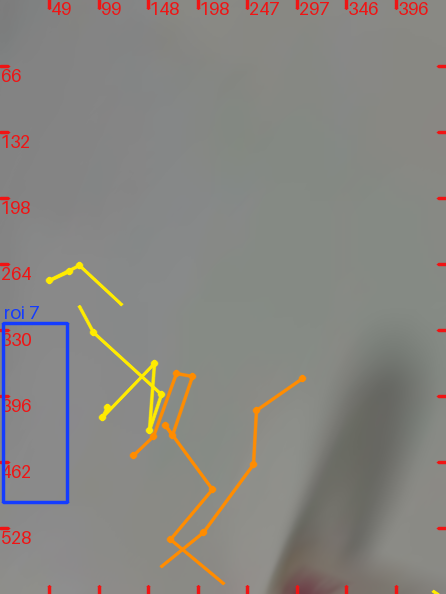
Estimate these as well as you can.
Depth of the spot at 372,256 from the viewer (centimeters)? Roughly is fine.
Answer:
42 centimetres
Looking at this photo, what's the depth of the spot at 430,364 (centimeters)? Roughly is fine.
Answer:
45 centimetres
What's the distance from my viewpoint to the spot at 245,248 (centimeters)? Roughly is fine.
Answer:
38 centimetres
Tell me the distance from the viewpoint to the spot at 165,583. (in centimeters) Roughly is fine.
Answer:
36 centimetres
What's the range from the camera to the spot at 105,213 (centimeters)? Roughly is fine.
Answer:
34 centimetres
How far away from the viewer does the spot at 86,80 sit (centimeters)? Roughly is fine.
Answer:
34 centimetres
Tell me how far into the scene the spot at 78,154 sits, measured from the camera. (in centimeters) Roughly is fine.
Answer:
34 centimetres
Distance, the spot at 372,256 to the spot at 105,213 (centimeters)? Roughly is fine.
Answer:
13 centimetres
